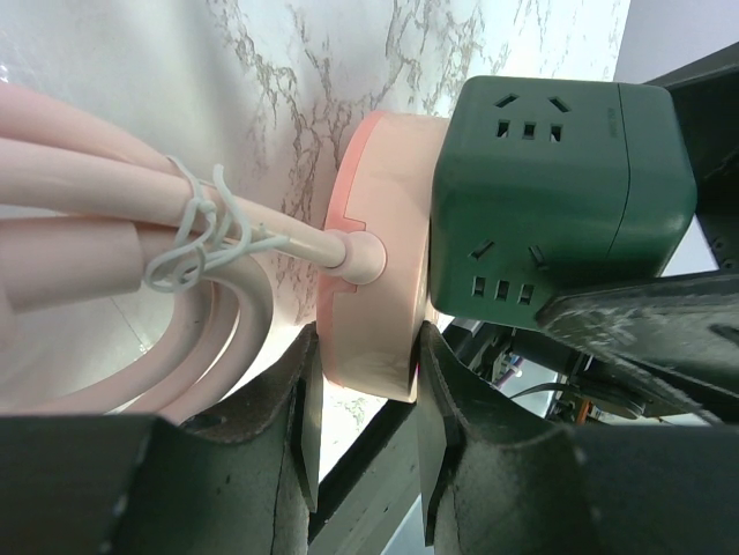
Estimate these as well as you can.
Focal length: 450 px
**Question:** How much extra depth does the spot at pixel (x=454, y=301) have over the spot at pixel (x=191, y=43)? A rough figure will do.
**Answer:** 23 millimeters

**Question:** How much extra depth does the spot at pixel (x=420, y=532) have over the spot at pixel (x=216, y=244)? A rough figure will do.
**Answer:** 342 millimeters

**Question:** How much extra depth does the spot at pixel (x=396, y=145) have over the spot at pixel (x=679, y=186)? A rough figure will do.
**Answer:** 30 millimeters

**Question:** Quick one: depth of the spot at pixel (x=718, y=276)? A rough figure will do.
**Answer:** 96 millimeters

